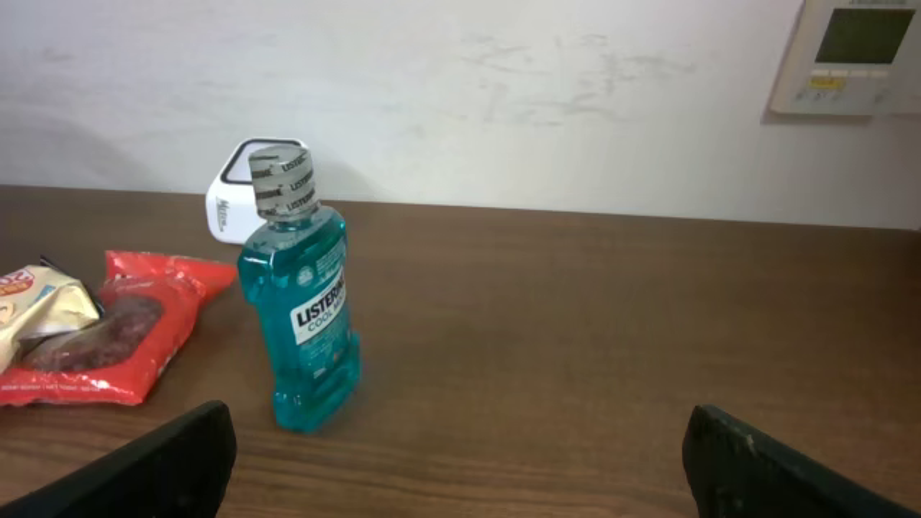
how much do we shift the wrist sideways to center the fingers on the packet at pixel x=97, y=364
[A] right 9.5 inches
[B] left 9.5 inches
[B]
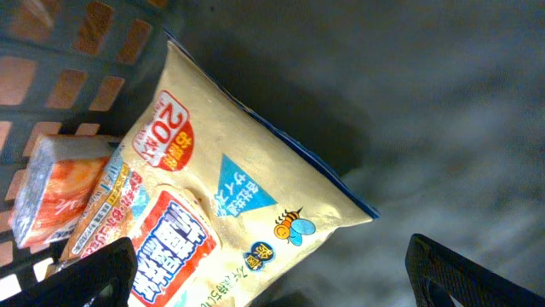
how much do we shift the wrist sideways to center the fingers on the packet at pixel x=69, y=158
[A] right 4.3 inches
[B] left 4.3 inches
[B]
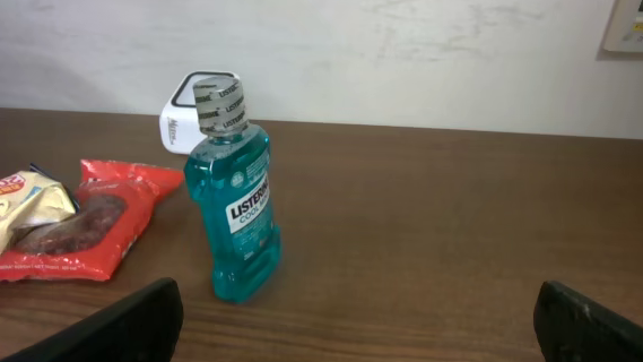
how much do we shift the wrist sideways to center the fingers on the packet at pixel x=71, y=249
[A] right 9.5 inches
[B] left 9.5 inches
[B]
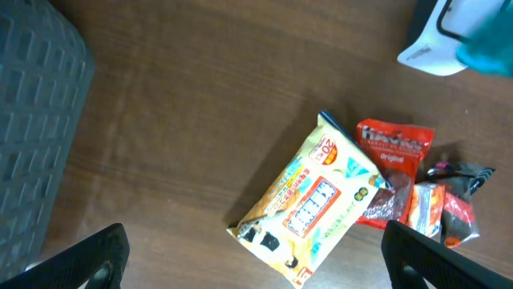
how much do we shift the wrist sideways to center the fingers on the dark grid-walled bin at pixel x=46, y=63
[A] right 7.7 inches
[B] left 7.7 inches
[B]
